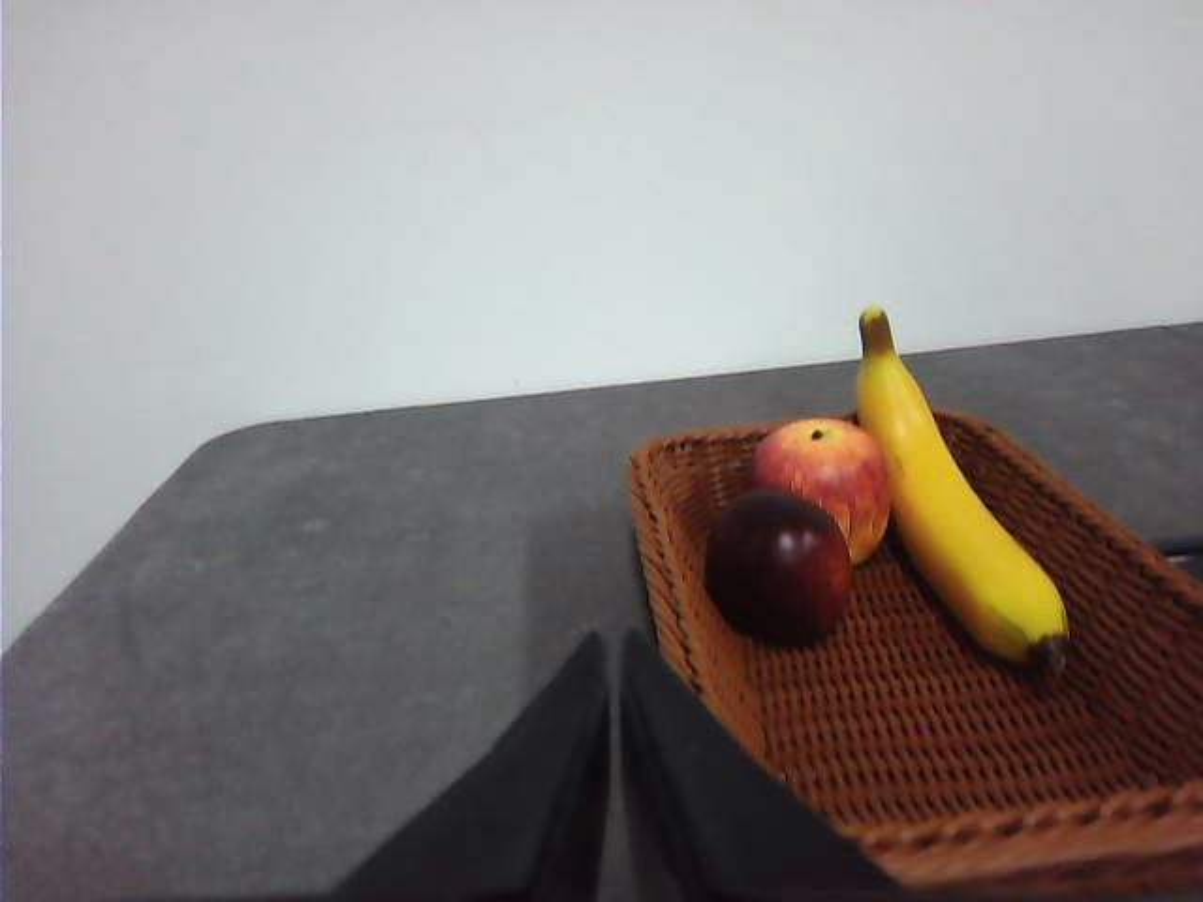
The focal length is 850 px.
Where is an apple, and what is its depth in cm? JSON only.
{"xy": [828, 480], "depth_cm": 39.4}
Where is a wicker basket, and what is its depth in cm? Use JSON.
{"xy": [903, 750], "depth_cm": 31.4}
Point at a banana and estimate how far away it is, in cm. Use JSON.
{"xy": [950, 508], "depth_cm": 39.0}
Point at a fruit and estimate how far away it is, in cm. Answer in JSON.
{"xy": [777, 562], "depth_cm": 35.1}
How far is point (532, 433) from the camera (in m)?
0.654
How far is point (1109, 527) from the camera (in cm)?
34.7
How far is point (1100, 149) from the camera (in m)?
0.700
